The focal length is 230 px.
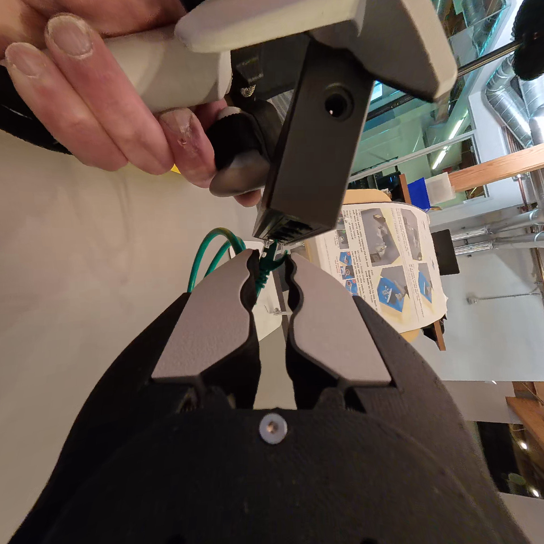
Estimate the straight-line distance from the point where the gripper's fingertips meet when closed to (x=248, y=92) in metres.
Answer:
0.106

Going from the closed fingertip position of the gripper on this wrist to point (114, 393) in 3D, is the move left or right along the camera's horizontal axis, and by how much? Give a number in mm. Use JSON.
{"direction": "left", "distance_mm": 41}

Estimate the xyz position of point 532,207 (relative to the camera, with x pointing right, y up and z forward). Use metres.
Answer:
(3.601, 0.888, 3.158)

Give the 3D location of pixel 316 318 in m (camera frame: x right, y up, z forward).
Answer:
(0.016, -0.017, 0.082)

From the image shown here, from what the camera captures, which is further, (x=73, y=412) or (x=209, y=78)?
(x=73, y=412)

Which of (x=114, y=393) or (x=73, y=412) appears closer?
(x=114, y=393)

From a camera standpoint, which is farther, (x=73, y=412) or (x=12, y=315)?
(x=73, y=412)

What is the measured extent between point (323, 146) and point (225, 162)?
8.6 cm

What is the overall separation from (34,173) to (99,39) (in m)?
0.221

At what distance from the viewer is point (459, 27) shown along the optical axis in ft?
11.872

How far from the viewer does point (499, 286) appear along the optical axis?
11.951 feet

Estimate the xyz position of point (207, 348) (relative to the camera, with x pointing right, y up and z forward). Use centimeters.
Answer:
(-2.0, -2.4, 7.1)

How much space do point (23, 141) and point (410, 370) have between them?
0.357 m

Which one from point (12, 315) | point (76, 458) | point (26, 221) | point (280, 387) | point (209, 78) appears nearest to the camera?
point (76, 458)

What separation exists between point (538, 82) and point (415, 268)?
3582 millimetres

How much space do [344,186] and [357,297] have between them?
4.4 centimetres

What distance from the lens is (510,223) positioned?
2964 millimetres

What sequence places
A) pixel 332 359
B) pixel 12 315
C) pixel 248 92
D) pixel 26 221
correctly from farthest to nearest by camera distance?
pixel 26 221, pixel 12 315, pixel 248 92, pixel 332 359

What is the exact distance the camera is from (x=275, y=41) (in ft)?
3.418

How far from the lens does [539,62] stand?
121.7 centimetres

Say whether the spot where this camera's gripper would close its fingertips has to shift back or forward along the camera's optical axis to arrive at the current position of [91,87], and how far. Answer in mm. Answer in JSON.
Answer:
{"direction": "back", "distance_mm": 58}

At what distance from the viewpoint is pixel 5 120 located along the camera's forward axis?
0.090m

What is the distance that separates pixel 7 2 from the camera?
0.263ft

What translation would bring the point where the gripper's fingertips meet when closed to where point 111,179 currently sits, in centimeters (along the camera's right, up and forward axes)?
(-20.5, 10.8, 14.8)

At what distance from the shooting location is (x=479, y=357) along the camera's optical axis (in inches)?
149.60

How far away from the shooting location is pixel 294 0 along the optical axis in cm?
5.6
